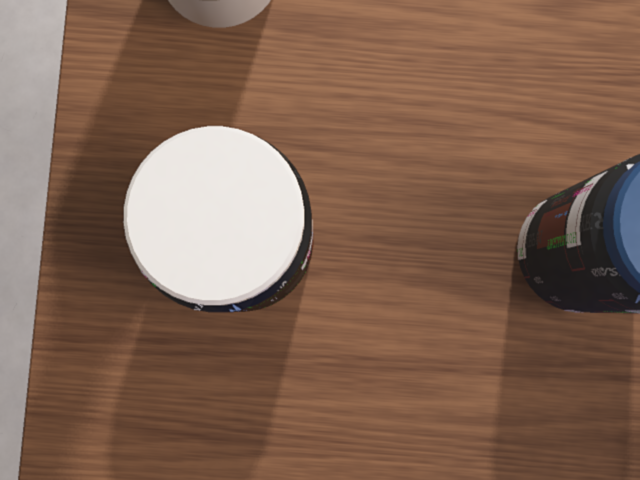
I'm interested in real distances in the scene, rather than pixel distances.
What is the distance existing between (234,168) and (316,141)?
0.460 ft

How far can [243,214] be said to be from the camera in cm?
31.9

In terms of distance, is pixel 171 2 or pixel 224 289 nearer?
pixel 224 289

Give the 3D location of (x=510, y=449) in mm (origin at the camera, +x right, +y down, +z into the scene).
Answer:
(113, 124, 436)

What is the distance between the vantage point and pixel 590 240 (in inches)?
12.73

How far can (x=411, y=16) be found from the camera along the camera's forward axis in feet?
1.511

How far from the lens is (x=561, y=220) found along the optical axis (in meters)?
0.365

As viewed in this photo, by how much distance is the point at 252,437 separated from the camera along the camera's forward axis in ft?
1.432

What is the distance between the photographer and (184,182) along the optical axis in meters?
0.320

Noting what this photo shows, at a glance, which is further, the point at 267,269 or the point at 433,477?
the point at 433,477

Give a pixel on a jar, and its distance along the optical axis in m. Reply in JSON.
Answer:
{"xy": [219, 221], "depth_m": 0.319}

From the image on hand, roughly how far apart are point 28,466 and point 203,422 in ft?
0.348

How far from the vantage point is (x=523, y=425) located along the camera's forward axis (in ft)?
1.435

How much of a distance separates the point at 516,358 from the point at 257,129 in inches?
8.25

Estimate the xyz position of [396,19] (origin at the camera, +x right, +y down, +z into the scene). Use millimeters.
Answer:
(48, -138, 460)

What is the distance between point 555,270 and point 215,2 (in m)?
0.240

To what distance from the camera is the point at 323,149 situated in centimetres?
45.3
